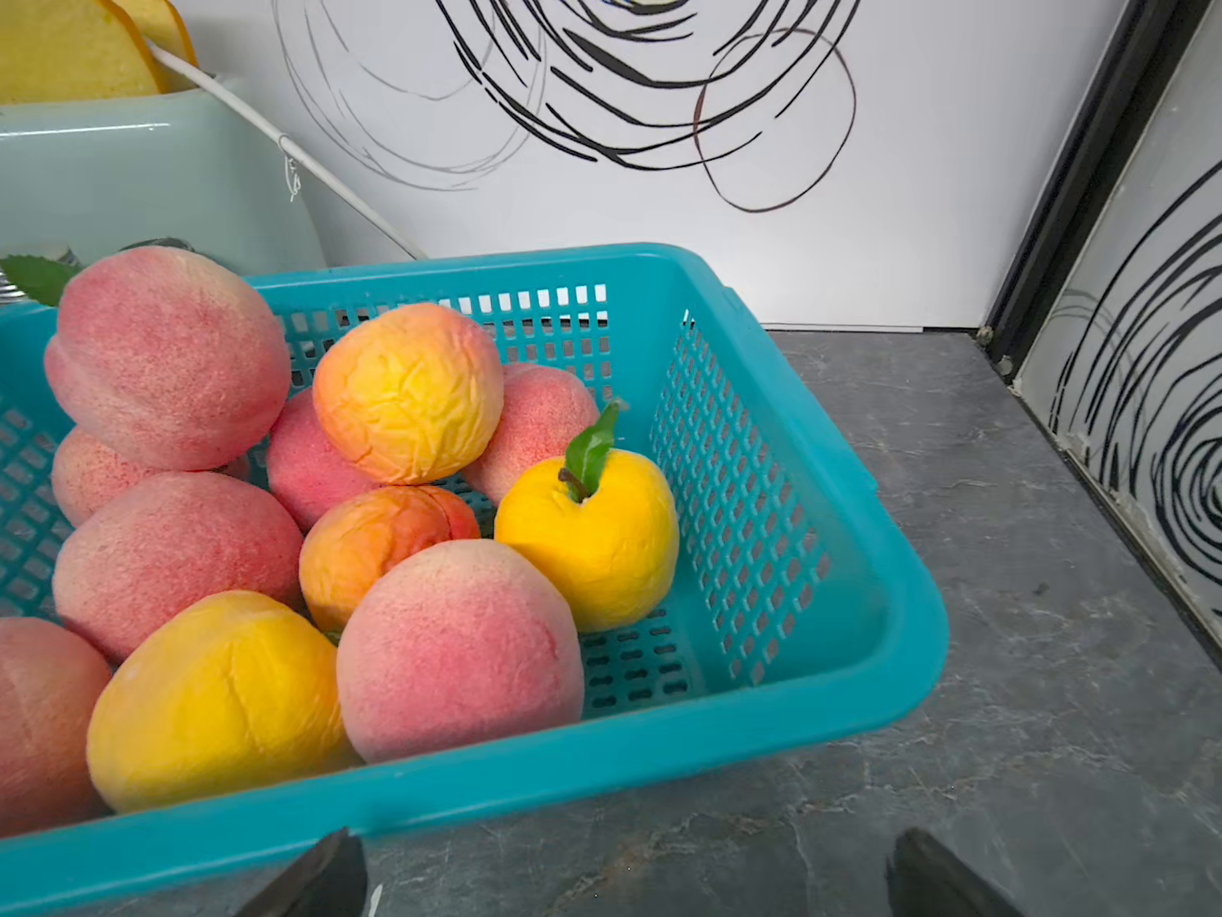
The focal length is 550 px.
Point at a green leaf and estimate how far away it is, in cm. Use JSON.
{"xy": [591, 444], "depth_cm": 22.6}
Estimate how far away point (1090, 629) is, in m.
0.26
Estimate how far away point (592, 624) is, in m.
0.22
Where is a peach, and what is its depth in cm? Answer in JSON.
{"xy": [165, 359], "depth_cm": 19.8}
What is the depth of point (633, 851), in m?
0.19
